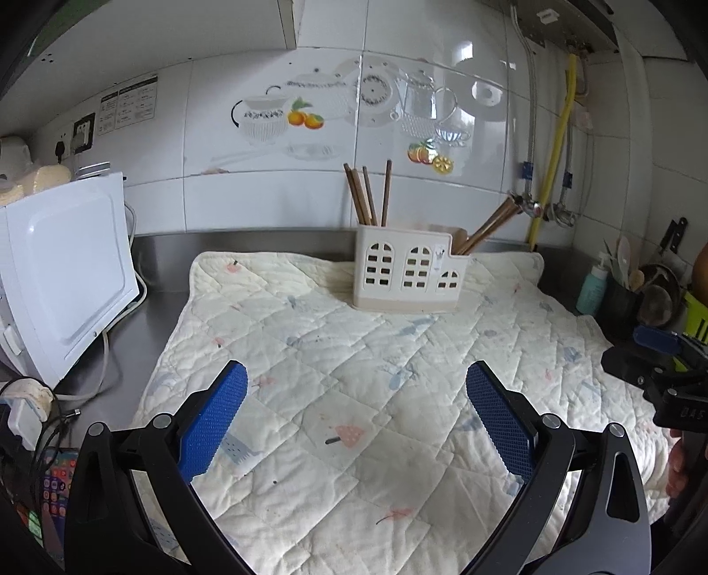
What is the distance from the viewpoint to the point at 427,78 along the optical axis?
1.329 feet

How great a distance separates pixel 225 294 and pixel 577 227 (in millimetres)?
915

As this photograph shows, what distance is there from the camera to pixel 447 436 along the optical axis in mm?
231

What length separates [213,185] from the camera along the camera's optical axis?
0.43m

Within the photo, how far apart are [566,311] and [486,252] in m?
0.24

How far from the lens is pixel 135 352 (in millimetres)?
308

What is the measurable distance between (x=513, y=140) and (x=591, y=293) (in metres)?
0.41

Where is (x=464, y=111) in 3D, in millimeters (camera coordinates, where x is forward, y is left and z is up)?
(443, -219, 356)

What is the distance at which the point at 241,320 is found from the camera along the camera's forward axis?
39.5 cm

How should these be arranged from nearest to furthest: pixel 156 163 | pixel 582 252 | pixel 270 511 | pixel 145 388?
1. pixel 270 511
2. pixel 145 388
3. pixel 156 163
4. pixel 582 252

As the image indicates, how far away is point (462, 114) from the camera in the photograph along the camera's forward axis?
445 mm

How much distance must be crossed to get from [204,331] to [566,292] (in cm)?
87.3

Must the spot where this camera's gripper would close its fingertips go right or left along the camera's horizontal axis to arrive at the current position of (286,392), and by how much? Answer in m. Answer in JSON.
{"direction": "left", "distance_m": 0.076}

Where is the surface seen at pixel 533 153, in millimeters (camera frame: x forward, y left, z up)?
(455, -389, 292)

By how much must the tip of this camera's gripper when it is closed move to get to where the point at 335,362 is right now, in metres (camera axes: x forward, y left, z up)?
(0.199, 0.027, -0.060)

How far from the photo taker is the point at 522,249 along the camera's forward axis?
0.58 m

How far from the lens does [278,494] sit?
0.17m

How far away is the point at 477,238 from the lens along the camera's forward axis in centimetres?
41.8

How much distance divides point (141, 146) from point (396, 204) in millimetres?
543

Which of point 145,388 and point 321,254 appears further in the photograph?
point 321,254

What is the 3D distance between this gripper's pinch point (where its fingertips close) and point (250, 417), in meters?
0.18

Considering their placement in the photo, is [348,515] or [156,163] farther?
[156,163]

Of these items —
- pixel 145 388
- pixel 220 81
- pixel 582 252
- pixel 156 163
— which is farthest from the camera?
pixel 582 252

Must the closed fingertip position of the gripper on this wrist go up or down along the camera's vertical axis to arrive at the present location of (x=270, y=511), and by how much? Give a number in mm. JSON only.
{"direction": "down", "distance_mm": 139}

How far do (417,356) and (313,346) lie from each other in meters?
0.14

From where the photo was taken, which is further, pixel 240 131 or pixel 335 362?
pixel 240 131

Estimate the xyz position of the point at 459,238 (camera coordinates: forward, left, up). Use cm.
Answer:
(45.9, -18.4, 8.6)
